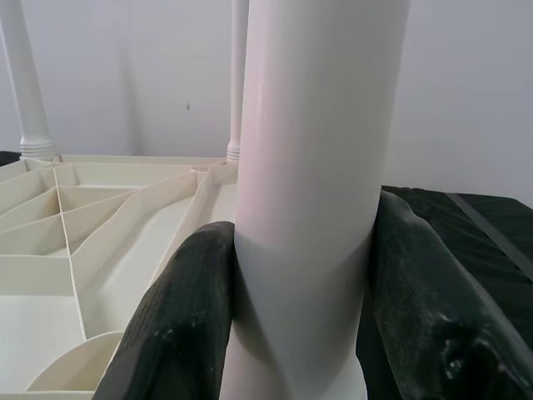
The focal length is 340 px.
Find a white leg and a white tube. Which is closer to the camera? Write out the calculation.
White leg: pixel (36, 143), depth ≈ 52.6 cm
White tube: pixel (322, 58), depth ≈ 6.5 cm
Compare the depths: 6.5 < 52.6
Closer to the camera: white tube
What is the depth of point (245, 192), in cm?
7.8
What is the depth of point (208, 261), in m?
0.068
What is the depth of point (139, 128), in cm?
70.7
